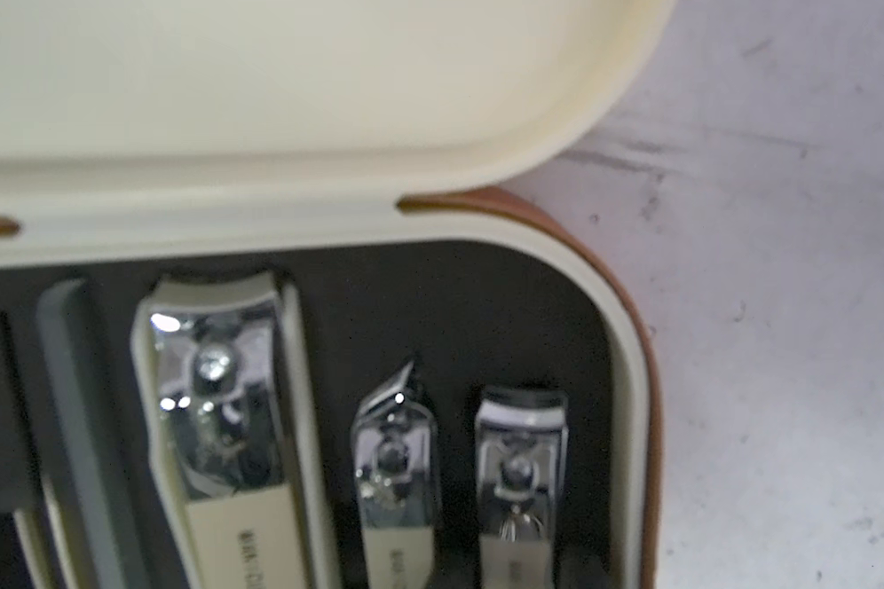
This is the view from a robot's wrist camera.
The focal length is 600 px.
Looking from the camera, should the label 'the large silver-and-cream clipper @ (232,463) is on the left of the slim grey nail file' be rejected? yes
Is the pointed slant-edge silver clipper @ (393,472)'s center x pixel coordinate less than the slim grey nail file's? no
